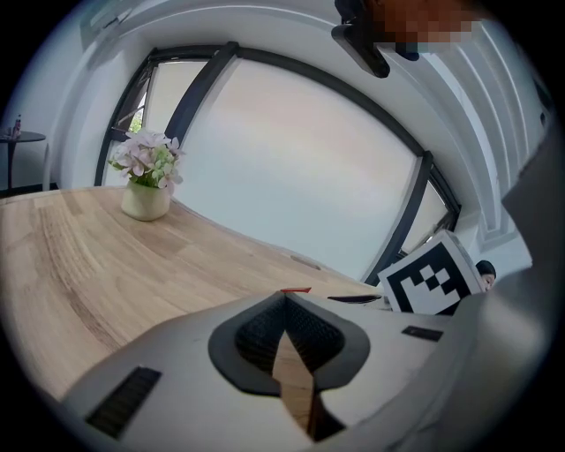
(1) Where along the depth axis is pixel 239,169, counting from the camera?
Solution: Somewhere near 0.710 m.
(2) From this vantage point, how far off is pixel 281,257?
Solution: Its depth is about 0.401 m.
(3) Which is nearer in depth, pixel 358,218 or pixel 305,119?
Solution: Pixel 305,119, I think.
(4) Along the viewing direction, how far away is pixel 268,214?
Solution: The camera is 0.773 m from pixel 268,214.
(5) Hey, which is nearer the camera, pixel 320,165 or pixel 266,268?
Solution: Pixel 266,268 is the nearer one.
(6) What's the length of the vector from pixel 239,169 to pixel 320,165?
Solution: I get 0.465 m.
